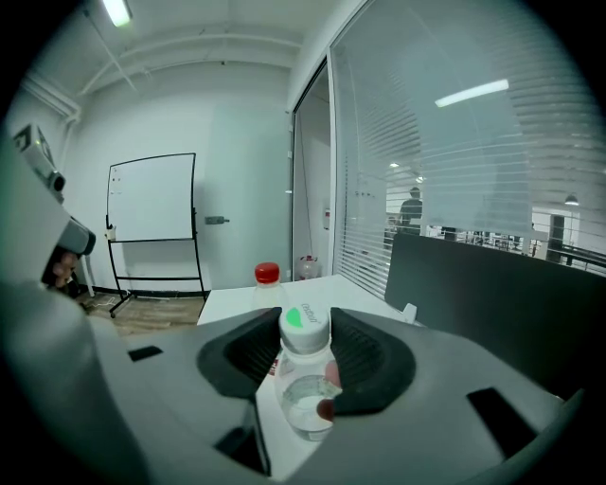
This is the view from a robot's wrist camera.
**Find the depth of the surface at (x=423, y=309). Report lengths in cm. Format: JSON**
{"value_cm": 29.9}

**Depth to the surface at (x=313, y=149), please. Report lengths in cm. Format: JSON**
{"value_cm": 189.1}

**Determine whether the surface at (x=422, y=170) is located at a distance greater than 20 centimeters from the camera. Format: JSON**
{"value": true}

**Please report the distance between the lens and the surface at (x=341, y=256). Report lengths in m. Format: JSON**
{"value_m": 0.736}

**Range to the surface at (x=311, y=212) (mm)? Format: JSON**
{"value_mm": 1979}

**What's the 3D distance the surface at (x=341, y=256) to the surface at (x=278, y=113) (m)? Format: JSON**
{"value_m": 1.814}

